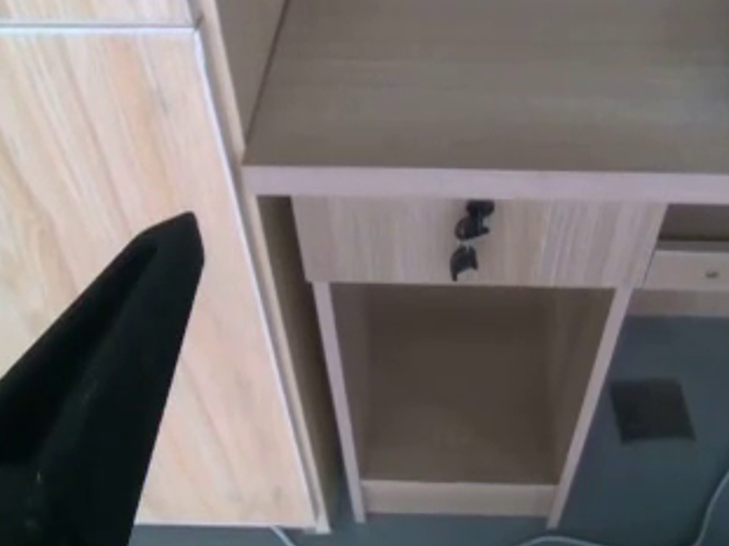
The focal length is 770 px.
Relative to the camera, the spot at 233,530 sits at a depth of 98.2 cm.
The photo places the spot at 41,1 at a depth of 43.6 cm.
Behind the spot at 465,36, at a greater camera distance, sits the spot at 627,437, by 42.7 cm.
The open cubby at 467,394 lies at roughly 96.8 cm from the camera.
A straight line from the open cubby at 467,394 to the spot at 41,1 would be 68.3 cm long.
